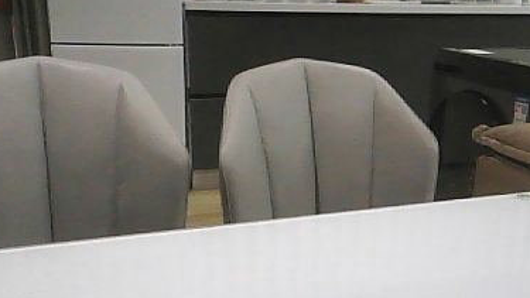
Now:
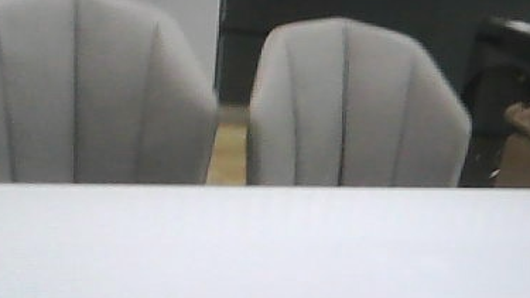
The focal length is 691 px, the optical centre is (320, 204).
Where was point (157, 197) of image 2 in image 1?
[135, 242]
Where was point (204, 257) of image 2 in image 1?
[187, 292]
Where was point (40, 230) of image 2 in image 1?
[20, 286]
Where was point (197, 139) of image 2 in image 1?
[171, 189]
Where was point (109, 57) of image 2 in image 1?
[76, 121]
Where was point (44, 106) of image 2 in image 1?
[16, 177]
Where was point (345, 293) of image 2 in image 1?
out of view
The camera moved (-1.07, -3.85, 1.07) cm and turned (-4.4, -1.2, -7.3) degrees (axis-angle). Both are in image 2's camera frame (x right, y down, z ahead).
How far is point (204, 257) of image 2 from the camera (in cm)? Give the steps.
Same point in image 1: (187, 292)
Lens distortion: small
With the camera's turn undone = (187, 292) rotated by (4.4, 1.2, 7.3) degrees = (196, 222)
Disparity in y = 222 - 257 = -35 px
Pixels from centre = 222 - 204 = 18 px
Depth = (focal length · move down - pixels from centre · move ahead) / disparity = (691 · (-3.85) - 18 · 1.07) / (-35) = (-2660.35 - 19.26) / (-35) = -2679.61 / (-35) = 76.6 cm
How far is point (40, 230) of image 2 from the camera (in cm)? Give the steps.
Same point in image 1: (20, 286)
Lens distortion: small
With the camera's turn undone = (20, 286) rotated by (4.4, 1.2, 7.3) degrees = (34, 195)
Disparity in y = 195 - 230 = -35 px
Pixels from centre = 195 - 204 = -9 px
Depth = (focal length · move down - pixels from centre · move ahead) / disparity = (691 · (-3.85) - (-9) · 1.07) / (-35) = (-2660.35 - (-9.63)) / (-35) = -2650.72 / (-35) = 75.7 cm
